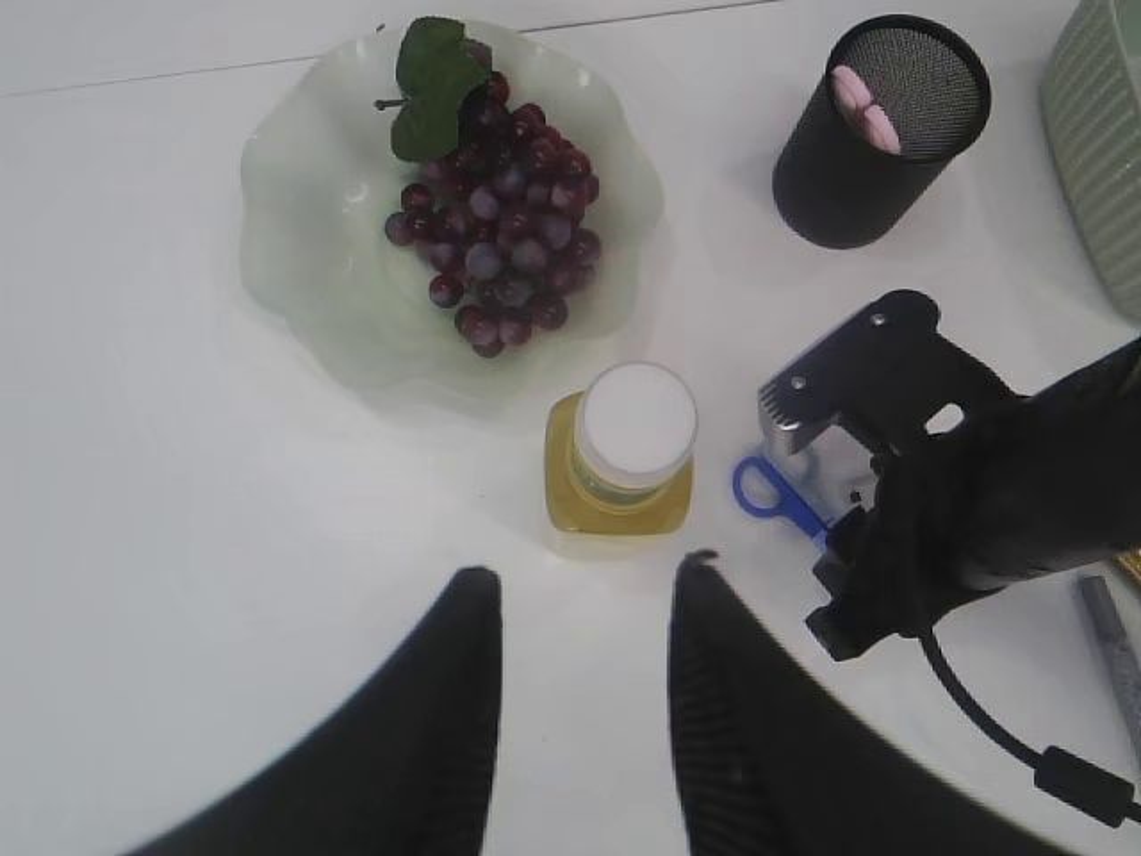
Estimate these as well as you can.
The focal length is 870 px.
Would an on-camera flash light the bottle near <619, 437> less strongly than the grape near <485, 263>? no
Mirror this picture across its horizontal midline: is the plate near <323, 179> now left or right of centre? left
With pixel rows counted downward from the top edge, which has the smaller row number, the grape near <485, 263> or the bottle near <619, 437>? the grape
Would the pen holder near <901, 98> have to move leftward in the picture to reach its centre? yes
